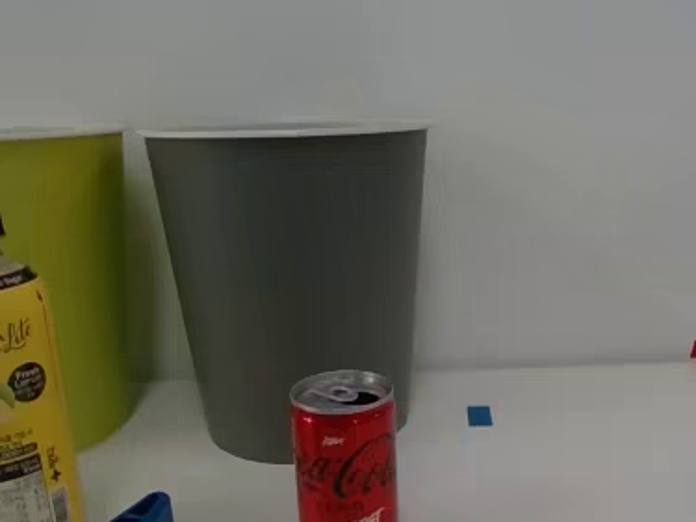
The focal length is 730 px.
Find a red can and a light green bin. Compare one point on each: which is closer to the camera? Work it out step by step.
Red can: pixel (346, 480), depth ≈ 35.9 cm
Light green bin: pixel (67, 274), depth ≈ 49.2 cm
Depths: 35.9 < 49.2
Closer: red can
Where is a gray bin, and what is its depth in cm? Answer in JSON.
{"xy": [288, 285], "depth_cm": 47.3}
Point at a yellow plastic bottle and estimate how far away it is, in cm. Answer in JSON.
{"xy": [28, 435], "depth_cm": 35.7}
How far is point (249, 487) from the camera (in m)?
0.484
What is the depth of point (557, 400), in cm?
62.0
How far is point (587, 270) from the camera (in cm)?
68.0
